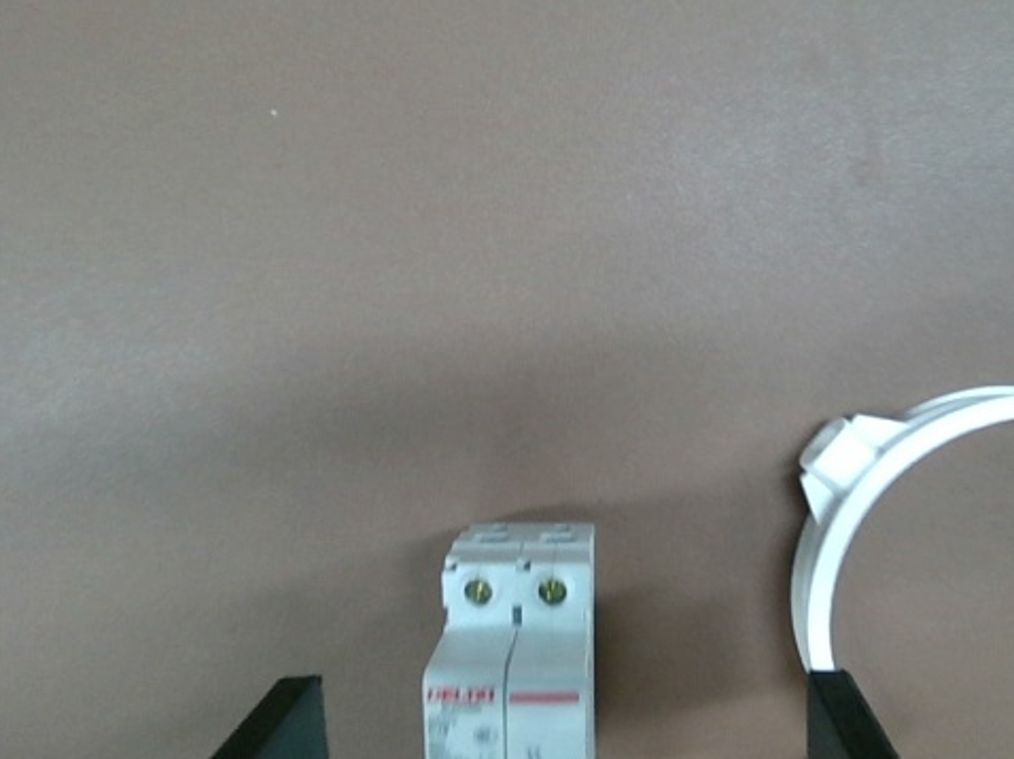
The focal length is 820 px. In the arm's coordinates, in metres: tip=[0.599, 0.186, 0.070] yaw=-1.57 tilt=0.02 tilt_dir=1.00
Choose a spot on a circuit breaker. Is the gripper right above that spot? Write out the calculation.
Circuit breaker: pixel (516, 694)
Going straight down, the gripper lands at: (573, 645)
Offset right in the image: about -0.012 m
Offset up in the image: about -0.007 m
Image right, in the arm's axes = (cos(yaw), sin(yaw)) = (cos(-1.57), sin(-1.57)) = (0.001, -1.000)
Image up, in the arm's axes = (-sin(yaw), cos(yaw)) = (1.000, 0.001)
Move = offset right * image right + offset up * image up = -0.012 * (0.001, -1.000) + (-0.007) * (1.000, 0.001) = (-0.007, 0.012) m
Goal = tip + move = (0.599, 0.186) + (-0.007, 0.012) = (0.592, 0.198) m
Length of the move = sqrt((-0.007)^2 + 0.012^2) = 0.014 m
Lined up (within 0.02 m)? 0.014 < 0.02, so yes
